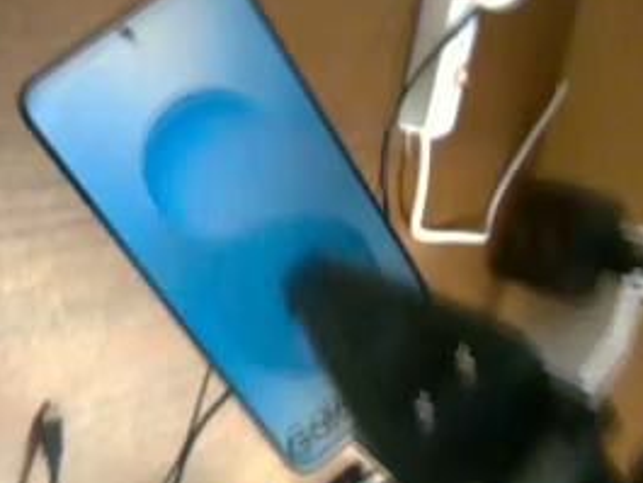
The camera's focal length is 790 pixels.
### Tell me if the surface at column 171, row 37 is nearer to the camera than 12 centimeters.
No

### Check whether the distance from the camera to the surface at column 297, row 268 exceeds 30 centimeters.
No

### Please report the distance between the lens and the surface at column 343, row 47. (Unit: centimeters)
51.8 centimeters

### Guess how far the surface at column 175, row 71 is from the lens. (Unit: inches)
8.7 inches

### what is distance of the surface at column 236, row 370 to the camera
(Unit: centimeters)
24.9 centimeters

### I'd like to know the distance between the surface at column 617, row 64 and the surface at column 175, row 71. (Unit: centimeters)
79.8 centimeters

